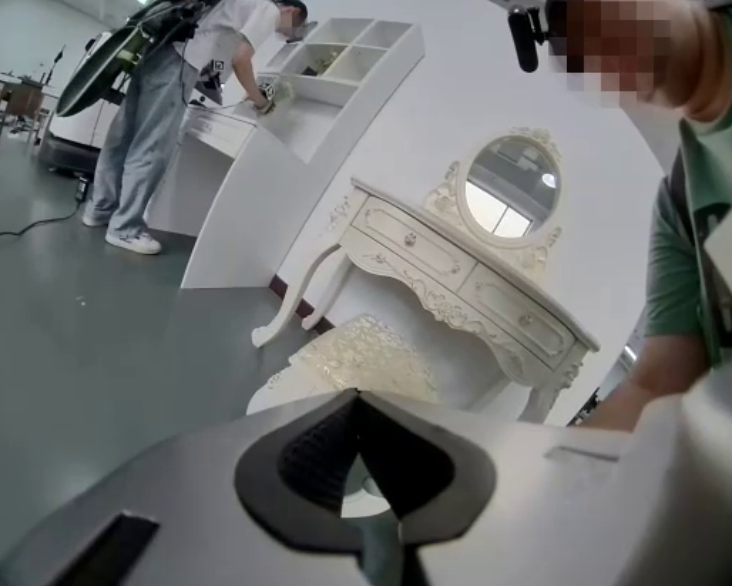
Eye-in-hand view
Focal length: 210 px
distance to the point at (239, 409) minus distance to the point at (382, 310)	-57.6 cm
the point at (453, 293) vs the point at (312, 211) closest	the point at (453, 293)
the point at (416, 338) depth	106.1 cm
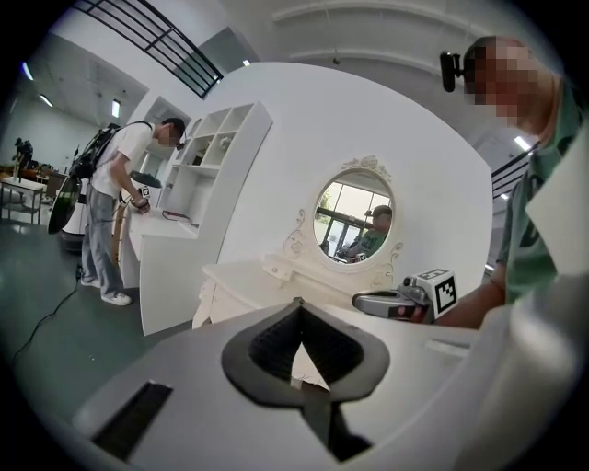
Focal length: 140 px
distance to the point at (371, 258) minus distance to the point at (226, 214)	-31.2 cm
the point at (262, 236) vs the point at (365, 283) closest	the point at (365, 283)
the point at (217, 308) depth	48.9 cm
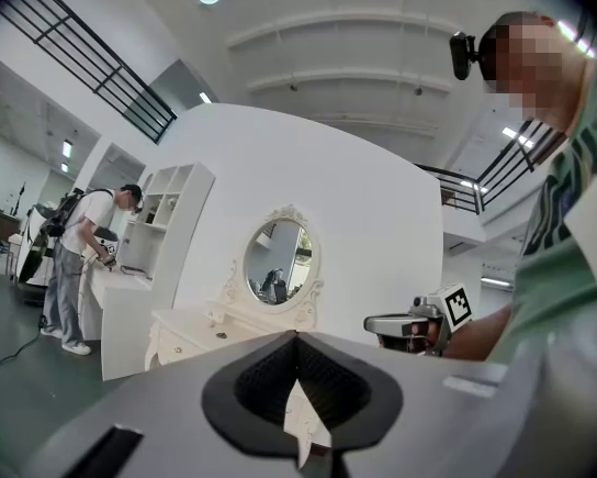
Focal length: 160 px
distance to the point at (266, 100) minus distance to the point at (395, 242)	299.4 cm
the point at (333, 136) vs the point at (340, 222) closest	the point at (340, 222)
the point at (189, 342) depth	57.9 cm
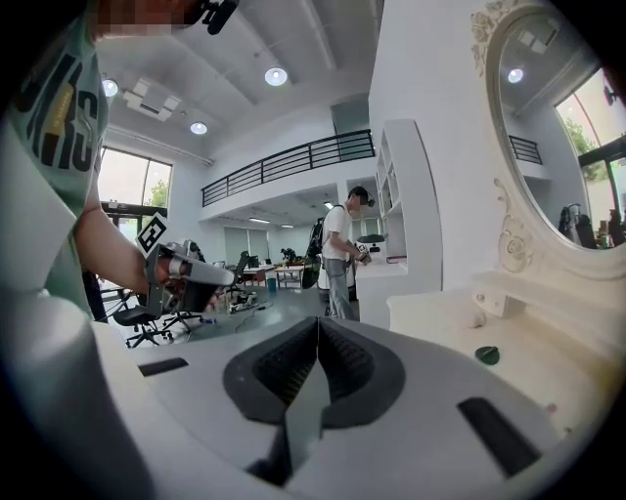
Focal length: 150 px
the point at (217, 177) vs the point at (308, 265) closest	the point at (308, 265)
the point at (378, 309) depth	93.7 cm
